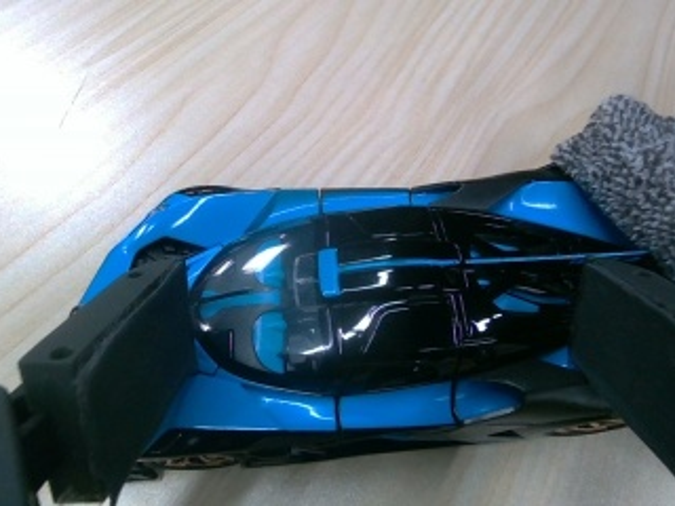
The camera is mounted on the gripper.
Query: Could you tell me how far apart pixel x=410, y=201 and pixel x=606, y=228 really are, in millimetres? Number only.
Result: 50
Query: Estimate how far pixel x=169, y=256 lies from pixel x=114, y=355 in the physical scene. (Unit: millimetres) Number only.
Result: 54
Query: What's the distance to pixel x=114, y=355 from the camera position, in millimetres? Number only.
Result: 65
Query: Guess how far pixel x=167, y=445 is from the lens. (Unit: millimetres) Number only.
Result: 81
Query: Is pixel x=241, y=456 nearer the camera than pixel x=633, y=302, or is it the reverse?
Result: pixel x=633, y=302
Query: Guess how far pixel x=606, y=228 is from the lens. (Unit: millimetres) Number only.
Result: 116
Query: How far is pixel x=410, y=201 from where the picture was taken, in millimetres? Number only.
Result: 121
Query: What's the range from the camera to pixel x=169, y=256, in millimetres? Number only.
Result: 116
